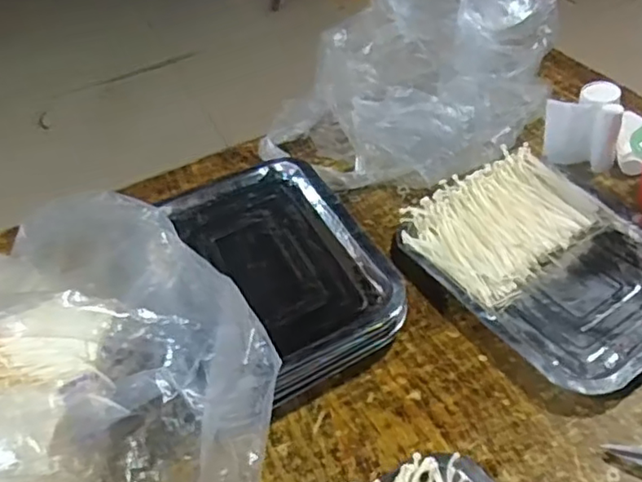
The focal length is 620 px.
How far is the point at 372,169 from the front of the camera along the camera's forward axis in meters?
0.64

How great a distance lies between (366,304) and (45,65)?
2416 mm

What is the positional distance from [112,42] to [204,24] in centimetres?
38.6

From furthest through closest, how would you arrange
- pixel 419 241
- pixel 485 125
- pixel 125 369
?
pixel 485 125 > pixel 419 241 > pixel 125 369

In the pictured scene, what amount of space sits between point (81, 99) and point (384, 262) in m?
2.10

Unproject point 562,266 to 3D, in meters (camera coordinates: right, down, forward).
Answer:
(0.211, 0.022, 0.521)

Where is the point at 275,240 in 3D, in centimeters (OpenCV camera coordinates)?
(-4.2, -0.1, 59.3)

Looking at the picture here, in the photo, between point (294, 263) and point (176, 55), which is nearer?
point (294, 263)

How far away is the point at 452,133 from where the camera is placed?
602mm

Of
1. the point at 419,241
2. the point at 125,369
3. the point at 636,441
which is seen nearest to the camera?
the point at 636,441

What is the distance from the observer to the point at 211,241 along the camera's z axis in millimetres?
593

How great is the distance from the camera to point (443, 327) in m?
0.51

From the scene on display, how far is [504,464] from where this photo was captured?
1.373ft

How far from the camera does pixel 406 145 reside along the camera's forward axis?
0.64 metres

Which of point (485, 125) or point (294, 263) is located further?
point (485, 125)

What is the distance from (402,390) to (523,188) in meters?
0.24

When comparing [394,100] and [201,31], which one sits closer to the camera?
[394,100]

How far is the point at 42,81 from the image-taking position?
94.63 inches

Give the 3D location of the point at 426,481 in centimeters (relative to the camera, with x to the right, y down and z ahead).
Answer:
(5.7, 12.8, 33.1)

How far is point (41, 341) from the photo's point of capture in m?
0.47

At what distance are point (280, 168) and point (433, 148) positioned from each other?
15.5cm

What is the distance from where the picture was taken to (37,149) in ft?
7.26

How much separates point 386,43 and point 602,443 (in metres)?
0.59
